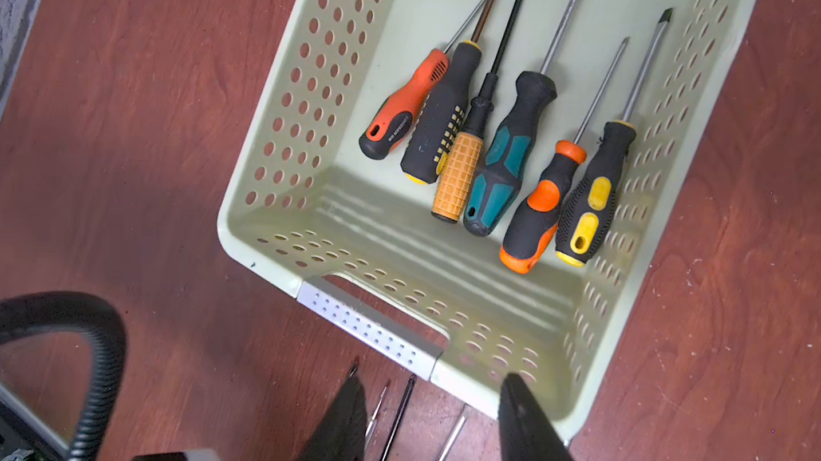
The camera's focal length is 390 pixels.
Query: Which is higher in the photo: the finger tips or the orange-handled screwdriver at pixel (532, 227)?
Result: the orange-handled screwdriver at pixel (532, 227)
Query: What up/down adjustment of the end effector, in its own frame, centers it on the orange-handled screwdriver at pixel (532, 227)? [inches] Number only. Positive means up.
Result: -1.4
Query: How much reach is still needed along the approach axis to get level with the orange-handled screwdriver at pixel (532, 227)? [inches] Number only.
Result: 5.1
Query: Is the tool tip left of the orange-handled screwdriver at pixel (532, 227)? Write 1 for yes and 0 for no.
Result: 1
